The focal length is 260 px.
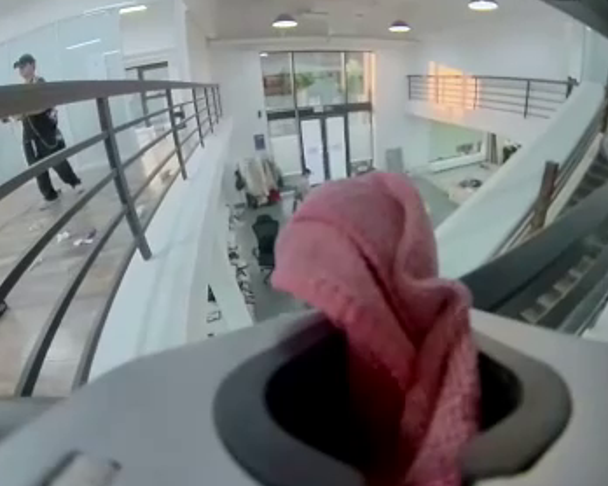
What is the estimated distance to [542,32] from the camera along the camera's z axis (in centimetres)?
256.7

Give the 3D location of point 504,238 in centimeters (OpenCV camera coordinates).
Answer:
(234.5, 6.2, 257.8)

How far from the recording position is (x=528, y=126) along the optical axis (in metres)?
3.674

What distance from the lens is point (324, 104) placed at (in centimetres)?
731.4

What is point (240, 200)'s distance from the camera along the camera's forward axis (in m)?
7.897

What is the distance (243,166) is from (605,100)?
824.8 cm

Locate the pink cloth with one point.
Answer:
(385, 315)

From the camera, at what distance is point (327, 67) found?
671.9 centimetres

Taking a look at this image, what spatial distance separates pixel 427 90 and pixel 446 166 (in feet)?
12.026

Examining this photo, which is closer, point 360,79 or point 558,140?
point 558,140

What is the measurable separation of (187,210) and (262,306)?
10.403 ft

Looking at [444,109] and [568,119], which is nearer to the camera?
[568,119]

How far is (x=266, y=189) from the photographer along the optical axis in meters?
7.590

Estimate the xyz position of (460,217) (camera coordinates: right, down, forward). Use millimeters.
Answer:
(1460, -189, 2191)

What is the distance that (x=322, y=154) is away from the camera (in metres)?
8.170

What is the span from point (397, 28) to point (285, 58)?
3.243m

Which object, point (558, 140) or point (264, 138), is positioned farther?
point (264, 138)

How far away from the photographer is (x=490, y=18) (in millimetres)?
3501
